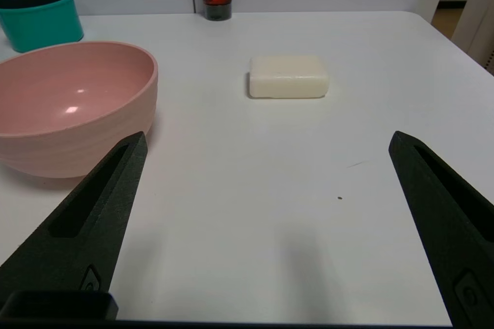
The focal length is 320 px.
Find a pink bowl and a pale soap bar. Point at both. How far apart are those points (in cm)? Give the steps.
Pink bowl: at (53, 106), depth ≈ 30.5 cm
Pale soap bar: at (288, 76), depth ≈ 34.0 cm
Difference across the image ≈ 23.5 cm
Depth difference = 34.0 − 30.5 = 3.5 cm
Straight-line distance = √(difference across the image² + depth difference²) = √(23.5² + 3.5²) = 23.8 cm
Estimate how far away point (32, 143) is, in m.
0.206
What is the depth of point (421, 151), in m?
0.103
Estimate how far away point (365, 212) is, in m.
0.238
